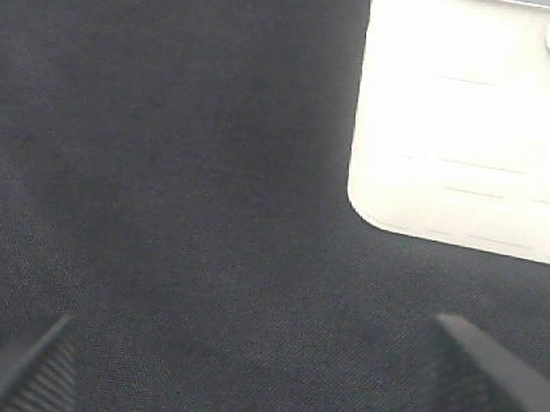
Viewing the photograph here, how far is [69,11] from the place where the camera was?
57.7 cm

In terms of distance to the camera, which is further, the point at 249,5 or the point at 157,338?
the point at 249,5

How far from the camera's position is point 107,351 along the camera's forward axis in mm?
370

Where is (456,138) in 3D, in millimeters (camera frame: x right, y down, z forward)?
(96, -36, 359)

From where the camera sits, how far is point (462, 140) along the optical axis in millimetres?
358

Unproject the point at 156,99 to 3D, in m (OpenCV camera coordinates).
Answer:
(-0.092, -0.083, 0.511)

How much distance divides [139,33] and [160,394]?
1.073 ft

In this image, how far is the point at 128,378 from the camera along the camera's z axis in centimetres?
36.2

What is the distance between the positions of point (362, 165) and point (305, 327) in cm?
10.5

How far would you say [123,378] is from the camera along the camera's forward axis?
1.185 feet

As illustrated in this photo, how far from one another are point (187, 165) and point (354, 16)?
9.34 inches

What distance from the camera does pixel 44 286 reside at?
393 mm

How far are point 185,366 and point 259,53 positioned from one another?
290 millimetres

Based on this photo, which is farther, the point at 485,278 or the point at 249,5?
the point at 249,5

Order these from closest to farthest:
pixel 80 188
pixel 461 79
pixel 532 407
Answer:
1. pixel 532 407
2. pixel 461 79
3. pixel 80 188

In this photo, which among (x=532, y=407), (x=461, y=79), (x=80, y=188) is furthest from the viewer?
(x=80, y=188)

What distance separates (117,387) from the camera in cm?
35.8

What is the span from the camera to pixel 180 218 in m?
0.436

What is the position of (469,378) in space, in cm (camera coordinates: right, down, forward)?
(2.9, 2.5, 10.1)

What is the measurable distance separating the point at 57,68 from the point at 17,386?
475mm

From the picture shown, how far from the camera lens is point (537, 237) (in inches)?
16.29

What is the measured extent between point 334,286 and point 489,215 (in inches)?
4.00
